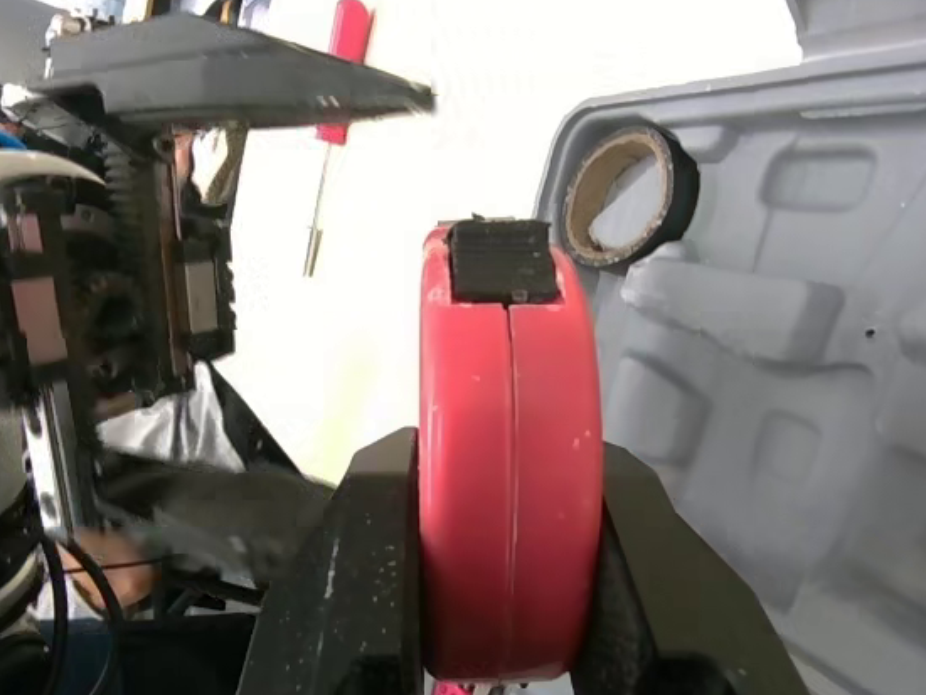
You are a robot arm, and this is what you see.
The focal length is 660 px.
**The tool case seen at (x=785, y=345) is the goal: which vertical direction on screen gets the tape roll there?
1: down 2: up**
1

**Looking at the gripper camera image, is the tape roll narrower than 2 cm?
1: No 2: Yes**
1

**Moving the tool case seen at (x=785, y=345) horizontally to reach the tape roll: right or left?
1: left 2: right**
1

